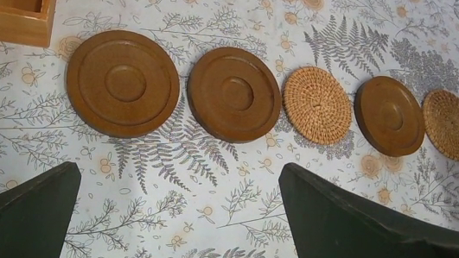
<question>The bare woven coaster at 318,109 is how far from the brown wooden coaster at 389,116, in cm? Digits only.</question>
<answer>11.3</answer>
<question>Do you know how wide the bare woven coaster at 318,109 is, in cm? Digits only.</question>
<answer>9.8</answer>
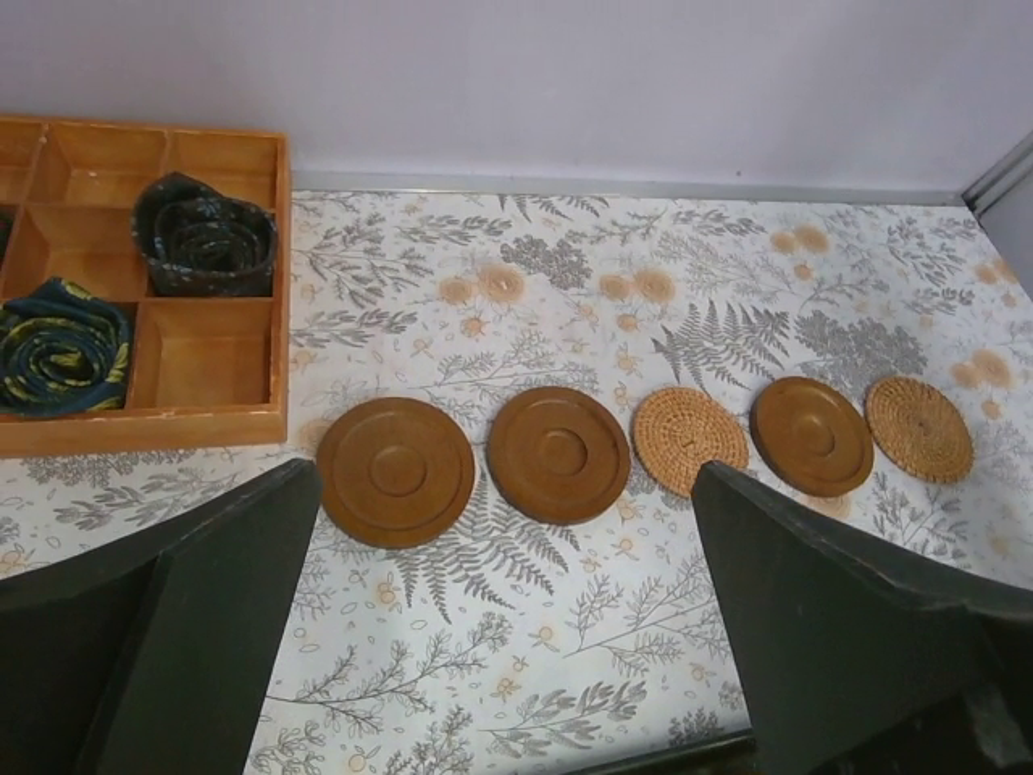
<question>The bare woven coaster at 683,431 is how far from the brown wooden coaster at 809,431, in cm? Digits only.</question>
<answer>11.9</answer>
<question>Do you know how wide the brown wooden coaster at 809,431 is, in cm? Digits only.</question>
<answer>10.8</answer>
